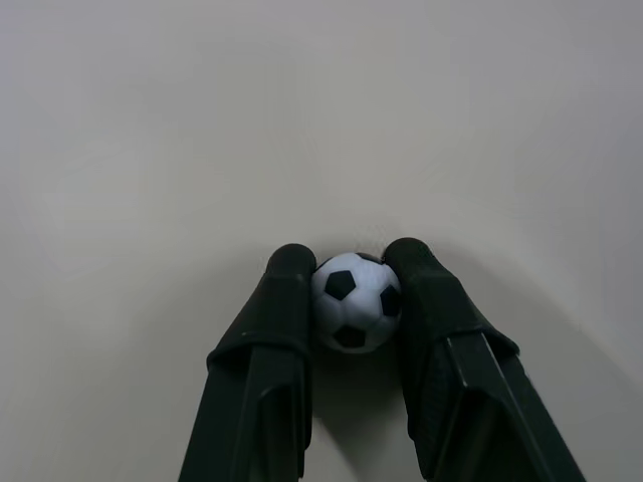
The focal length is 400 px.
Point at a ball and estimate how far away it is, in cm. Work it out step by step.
Pixel: (357, 299)
Edges: (356, 253), (356, 352)
Size in pixels = 352 − 253 = 99 px
True size ≈ 2.0 cm
Depth = focal length × true size / size in pixels = 400 × 2.0 / 99 = 8.1 cm
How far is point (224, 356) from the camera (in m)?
0.062
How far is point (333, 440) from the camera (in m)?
0.081
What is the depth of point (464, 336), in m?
0.062
